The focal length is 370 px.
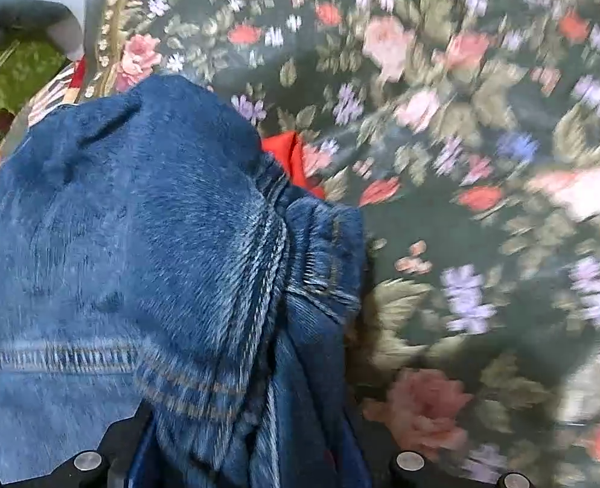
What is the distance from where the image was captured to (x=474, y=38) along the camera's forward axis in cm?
19.3

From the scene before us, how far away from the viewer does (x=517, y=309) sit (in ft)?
0.34

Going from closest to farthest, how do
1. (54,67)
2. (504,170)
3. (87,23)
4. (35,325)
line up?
(35,325)
(504,170)
(87,23)
(54,67)

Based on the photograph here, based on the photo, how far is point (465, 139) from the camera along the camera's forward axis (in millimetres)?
149

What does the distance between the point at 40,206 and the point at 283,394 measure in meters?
0.12

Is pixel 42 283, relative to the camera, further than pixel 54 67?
No

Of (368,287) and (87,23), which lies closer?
(368,287)

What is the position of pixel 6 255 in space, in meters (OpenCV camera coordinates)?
(-0.114, 0.000, 0.113)

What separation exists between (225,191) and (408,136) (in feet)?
0.35

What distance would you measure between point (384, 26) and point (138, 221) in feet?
0.77

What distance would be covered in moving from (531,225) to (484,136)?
0.05 m

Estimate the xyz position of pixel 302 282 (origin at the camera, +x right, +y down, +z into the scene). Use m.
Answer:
(0.001, 0.011, 0.104)

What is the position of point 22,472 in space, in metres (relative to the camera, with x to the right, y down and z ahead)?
(-0.090, 0.073, 0.079)

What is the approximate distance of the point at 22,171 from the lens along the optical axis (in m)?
0.12

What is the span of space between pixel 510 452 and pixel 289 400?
0.223 ft

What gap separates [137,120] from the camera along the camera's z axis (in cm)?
12.7

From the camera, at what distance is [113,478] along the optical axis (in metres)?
0.06

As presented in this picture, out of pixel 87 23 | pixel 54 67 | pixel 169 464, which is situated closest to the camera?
pixel 169 464

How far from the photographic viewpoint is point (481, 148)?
0.14 m

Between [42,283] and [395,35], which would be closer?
[42,283]

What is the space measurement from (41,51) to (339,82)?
1.40 metres

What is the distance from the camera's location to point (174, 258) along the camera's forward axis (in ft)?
0.33

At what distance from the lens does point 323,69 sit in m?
0.24
